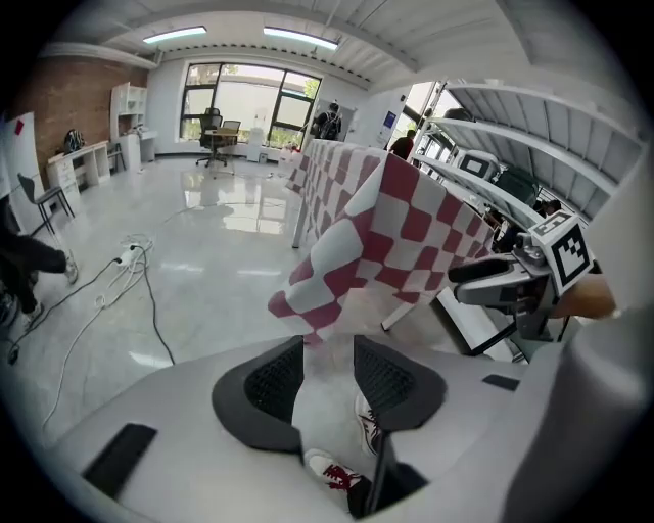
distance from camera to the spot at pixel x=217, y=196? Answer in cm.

Its depth is about 148.5 centimeters.

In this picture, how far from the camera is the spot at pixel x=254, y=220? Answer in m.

The spot at pixel x=254, y=220 sits about 1.362 meters away.

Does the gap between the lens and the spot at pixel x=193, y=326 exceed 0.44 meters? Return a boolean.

true

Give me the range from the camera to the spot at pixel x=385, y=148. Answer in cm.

Around 370.7 centimeters.

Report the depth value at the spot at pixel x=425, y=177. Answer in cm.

The spot at pixel x=425, y=177 sits about 23.5 centimeters away.

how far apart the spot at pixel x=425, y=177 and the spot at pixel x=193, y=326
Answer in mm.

Around 972 millimeters, point to point.

